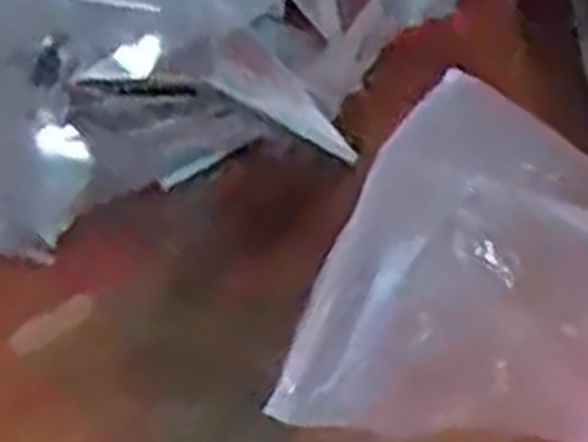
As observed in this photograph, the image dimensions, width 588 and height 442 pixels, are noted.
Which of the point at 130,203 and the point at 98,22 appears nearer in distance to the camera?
the point at 98,22

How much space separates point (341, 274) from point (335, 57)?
23.9 centimetres

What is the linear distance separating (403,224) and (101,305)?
13.17 inches

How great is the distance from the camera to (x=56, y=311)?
0.810 m

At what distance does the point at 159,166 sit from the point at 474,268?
0.290 metres

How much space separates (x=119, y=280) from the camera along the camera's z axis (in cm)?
81.3

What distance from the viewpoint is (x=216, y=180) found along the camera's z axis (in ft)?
2.605

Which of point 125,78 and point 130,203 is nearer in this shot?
point 125,78

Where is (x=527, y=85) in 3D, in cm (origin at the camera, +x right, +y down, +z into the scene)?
(15.6, -9.2, 76.6)

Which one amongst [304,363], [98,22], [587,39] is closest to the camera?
[304,363]

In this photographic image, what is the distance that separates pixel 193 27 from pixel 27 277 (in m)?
0.209

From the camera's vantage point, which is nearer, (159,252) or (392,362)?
(392,362)

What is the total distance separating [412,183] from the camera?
548 mm

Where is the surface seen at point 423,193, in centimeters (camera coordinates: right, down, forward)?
(6.1, -1.3, 54.3)

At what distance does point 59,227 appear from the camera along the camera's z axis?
777 millimetres

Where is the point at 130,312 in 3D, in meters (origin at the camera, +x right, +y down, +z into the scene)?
(-0.110, 0.064, 0.827)

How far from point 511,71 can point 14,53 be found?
0.306 m

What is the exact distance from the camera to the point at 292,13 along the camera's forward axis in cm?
72.2

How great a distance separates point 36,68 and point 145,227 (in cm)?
16.0

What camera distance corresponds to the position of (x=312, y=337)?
1.750 ft

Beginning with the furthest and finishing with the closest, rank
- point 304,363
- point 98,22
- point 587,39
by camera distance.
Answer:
point 587,39
point 98,22
point 304,363

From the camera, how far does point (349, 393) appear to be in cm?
53.0

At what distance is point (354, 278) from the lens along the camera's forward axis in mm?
537
